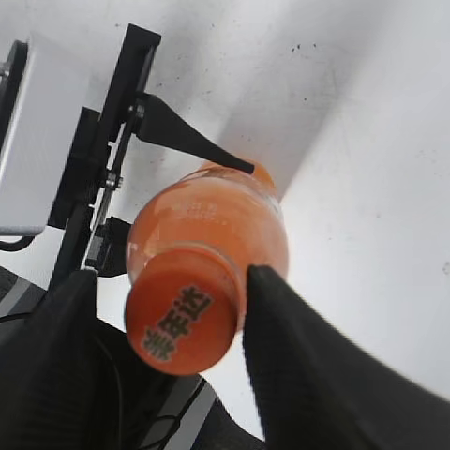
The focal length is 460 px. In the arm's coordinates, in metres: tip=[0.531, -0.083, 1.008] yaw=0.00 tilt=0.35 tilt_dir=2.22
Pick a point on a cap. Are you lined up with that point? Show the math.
Cap: at (183, 323)
Going straight down, the gripper lands at: (172, 304)
Gap right in the image ≈ 0.005 m
Gap up in the image ≈ -0.001 m
Image right, in the arm's axes = (cos(yaw), sin(yaw)) = (cos(0.00), sin(0.00)) = (1.000, 0.000)
Image up, in the arm's axes = (-sin(yaw), cos(yaw)) = (0.000, 1.000)
Move = gap right · image right + gap up · image up = 0.005 · (1.000, 0.000) + (-0.001) · (0.000, 1.000) = (0.005, -0.001) m
New position = tip + move = (0.531, -0.083) + (0.005, -0.001) = (0.536, -0.084) m
Length of the move = √(0.005² + (-0.001)²) = 0.005 m
Lined up (within 0.02 m)? 0.005 < 0.02, so yes
